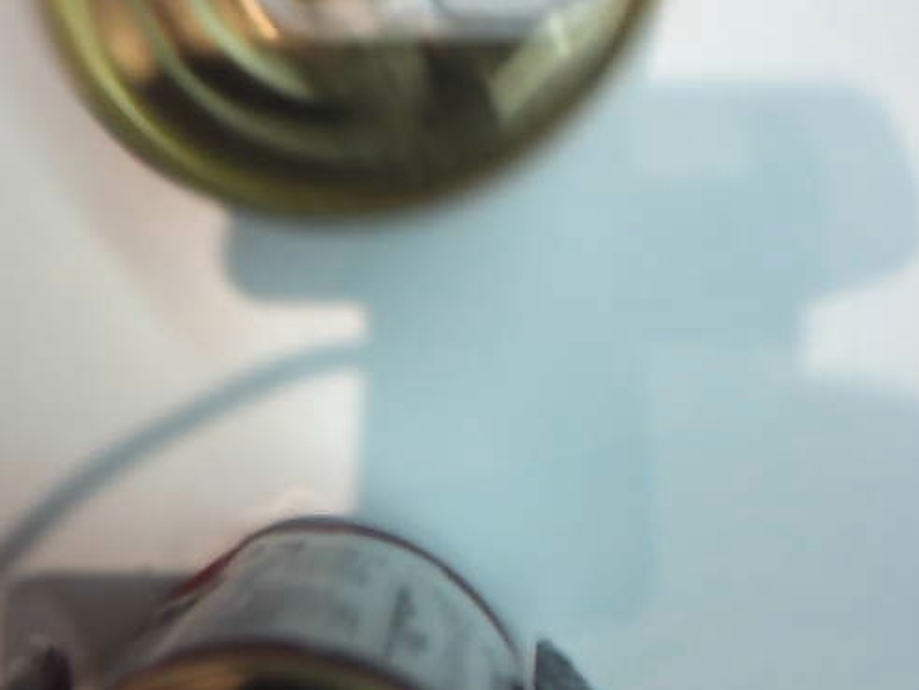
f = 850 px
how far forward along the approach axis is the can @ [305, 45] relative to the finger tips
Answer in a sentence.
Along where the gripper points, the separation between its tips and the can @ [305, 45] is 0.012 m.
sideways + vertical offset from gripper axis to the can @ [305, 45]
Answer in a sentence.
To line the gripper up with the can @ [305, 45] in its own frame, it should move 0.002 m to the right and 0.064 m up.
